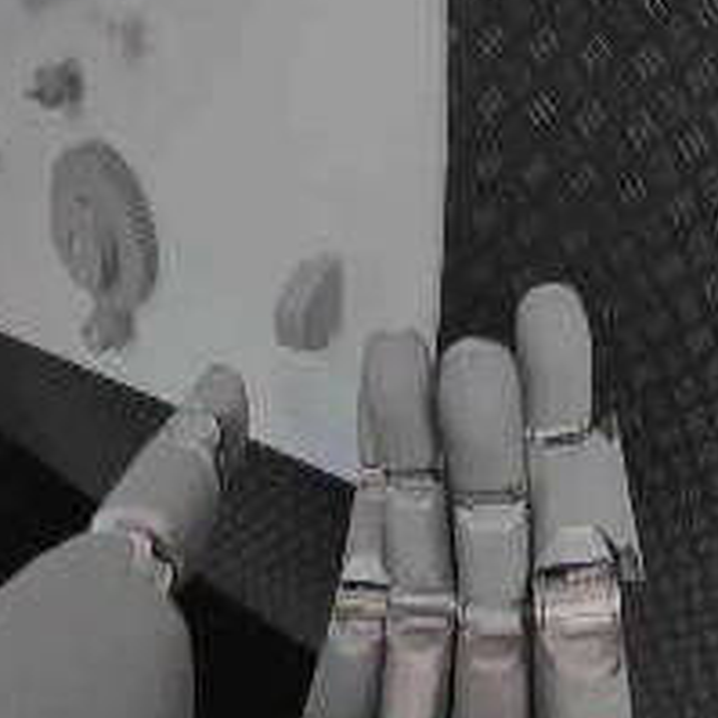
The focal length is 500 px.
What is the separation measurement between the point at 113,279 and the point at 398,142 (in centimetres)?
12.9

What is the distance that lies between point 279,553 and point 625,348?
0.206 m

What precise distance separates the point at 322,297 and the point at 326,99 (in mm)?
46

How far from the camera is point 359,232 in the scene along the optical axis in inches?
5.96

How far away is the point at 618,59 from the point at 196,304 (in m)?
0.165

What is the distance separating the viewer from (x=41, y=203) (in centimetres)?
22.4

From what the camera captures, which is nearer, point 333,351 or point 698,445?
point 698,445

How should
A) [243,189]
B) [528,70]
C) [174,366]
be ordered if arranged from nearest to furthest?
[528,70] < [243,189] < [174,366]

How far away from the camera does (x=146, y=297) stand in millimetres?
207

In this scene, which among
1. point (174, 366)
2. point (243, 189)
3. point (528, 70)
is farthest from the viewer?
point (174, 366)

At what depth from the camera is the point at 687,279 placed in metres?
0.108

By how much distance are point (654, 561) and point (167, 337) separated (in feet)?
0.688

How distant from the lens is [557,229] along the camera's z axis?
123 mm

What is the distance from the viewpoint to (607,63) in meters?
0.100

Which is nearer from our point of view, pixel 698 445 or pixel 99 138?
pixel 698 445

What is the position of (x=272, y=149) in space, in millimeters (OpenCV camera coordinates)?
(-25, -53, 151)

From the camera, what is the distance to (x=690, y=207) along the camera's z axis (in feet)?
0.333

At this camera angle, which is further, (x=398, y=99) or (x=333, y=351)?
(x=333, y=351)

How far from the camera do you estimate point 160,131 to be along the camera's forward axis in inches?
6.55

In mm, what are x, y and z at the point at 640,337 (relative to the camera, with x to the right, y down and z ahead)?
(73, -7, 121)

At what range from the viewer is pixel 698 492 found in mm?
126

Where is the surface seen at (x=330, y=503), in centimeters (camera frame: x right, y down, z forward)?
(-1.3, 5.3, 22.4)

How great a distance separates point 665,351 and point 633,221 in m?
0.028
